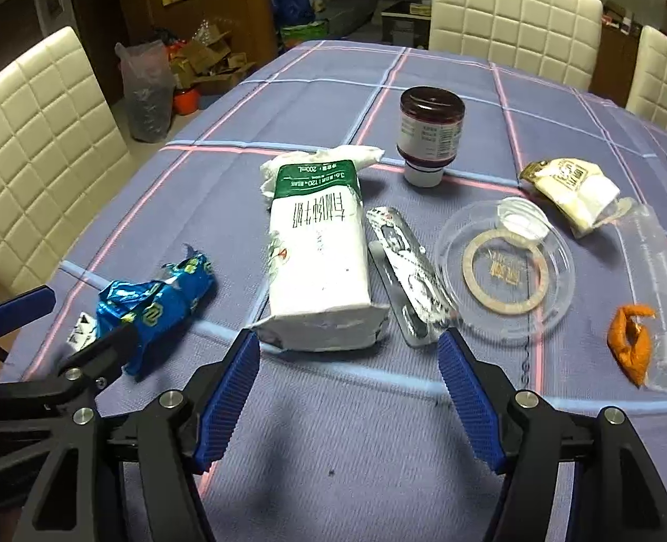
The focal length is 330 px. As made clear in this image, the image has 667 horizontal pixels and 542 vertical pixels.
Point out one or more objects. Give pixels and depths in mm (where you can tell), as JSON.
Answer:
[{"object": "dark jar", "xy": [431, 135], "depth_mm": 186}, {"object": "clear plastic lid", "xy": [507, 267]}, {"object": "orange scrap", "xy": [631, 338]}, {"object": "silver blister pack", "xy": [409, 272], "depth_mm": 151}]

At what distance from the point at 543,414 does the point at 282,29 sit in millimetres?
2779

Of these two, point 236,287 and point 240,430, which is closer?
point 240,430

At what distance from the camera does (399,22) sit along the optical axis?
7.812 ft

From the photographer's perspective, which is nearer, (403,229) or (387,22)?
(403,229)

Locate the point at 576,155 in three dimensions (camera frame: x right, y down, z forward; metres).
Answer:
(0.256, -0.120, 0.258)

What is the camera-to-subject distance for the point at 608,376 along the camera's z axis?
13.2cm

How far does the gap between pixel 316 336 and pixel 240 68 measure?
90.69 inches

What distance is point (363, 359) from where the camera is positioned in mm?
158

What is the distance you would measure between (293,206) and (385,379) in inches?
3.92

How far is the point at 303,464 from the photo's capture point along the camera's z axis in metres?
0.13

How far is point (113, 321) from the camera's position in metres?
0.14

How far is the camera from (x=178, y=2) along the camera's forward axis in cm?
157.0

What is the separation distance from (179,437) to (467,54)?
0.79 meters

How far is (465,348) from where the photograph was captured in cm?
9.8

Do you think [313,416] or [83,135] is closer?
[313,416]

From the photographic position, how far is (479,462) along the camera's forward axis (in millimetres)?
121

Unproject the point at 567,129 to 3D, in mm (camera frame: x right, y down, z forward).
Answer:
(280, -167, 289)
